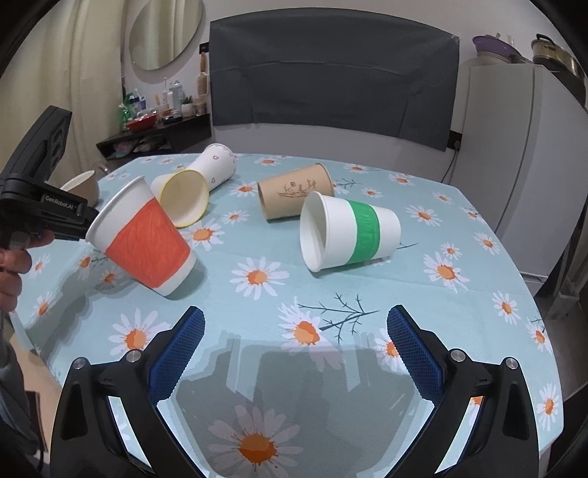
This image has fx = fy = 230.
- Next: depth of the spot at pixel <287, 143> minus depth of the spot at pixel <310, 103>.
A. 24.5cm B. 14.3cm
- B
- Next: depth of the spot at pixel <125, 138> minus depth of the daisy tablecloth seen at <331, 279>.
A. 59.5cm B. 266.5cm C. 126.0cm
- A
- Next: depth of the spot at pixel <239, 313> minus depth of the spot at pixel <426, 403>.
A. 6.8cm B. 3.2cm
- A
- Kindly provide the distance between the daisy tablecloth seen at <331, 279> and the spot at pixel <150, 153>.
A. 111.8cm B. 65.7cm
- A
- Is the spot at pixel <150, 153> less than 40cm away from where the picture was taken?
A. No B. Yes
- A
